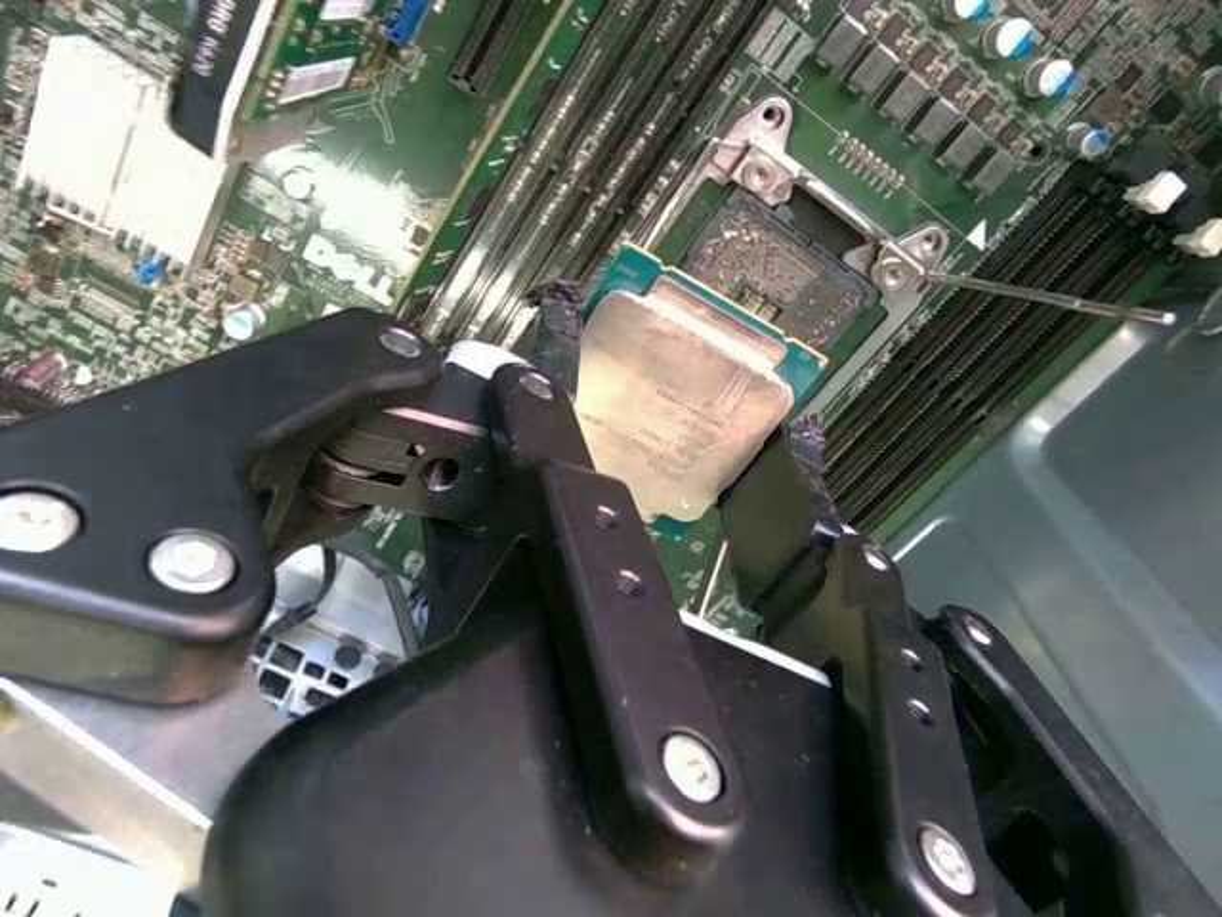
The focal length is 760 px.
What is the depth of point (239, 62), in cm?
12.3
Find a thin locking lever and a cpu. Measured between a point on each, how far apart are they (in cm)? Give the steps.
Thin locking lever: at (1049, 298), depth ≈ 20.6 cm
Cpu: at (684, 398), depth ≈ 14.3 cm
Gap across the image ≈ 11.1 cm
Depth gap = 20.6 − 14.3 = 6.3 cm
Total distance = √(gap across the image² + depth gap²) = √(11.1² + 6.3²) = 12.8 cm
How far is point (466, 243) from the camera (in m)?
0.203
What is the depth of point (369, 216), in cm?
20.5
